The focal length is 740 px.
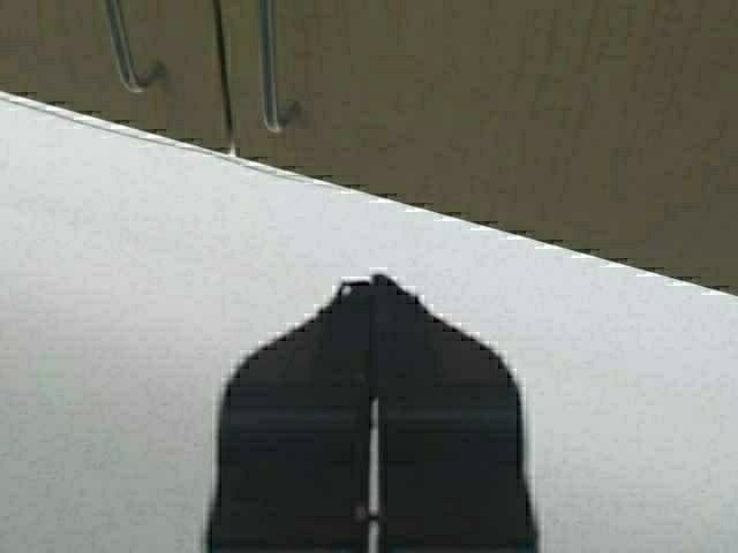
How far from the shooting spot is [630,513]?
596 mm

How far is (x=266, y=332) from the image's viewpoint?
2.166 ft

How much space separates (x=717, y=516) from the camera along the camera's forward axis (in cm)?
60.2

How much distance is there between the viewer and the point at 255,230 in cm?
73.8

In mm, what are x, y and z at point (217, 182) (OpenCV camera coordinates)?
(-193, -79, 774)

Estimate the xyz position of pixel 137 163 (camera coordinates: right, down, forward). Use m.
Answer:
(-0.279, -0.101, 0.780)

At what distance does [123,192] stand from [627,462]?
21.39 inches

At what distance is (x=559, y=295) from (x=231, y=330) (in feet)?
1.041

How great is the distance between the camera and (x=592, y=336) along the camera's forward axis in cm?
70.3

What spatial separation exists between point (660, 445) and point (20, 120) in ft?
2.388

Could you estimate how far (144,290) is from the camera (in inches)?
26.57

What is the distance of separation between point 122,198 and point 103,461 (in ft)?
0.951

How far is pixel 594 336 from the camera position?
703 mm

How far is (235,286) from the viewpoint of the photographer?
2.264 feet

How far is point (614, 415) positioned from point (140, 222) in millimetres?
481

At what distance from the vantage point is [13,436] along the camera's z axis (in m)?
0.576

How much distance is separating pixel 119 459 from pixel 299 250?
260mm

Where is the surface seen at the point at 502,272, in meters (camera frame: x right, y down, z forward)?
(0.100, 0.014, 0.742)
